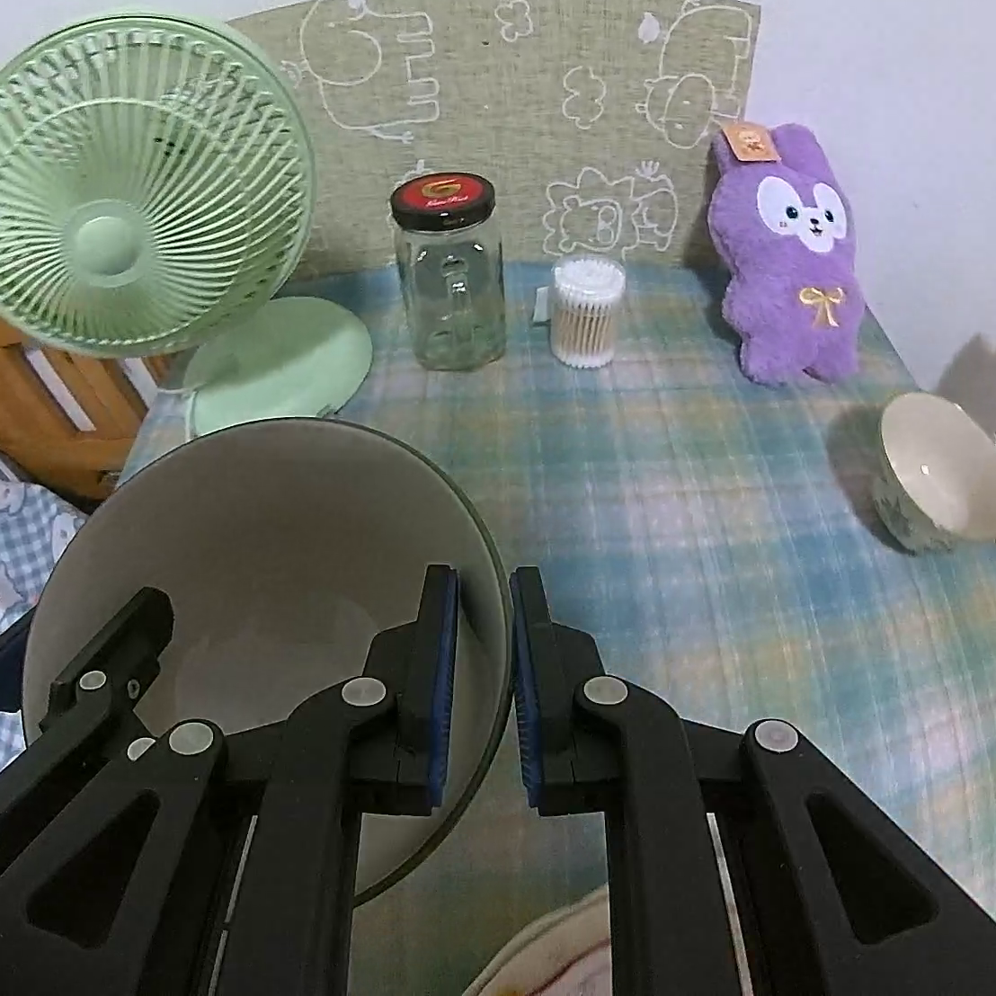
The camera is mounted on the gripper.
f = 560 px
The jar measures 69 millimetres across.
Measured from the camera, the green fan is 197 millimetres away.
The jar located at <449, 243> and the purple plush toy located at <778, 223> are 251 millimetres apart.
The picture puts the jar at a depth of 343 millimetres.
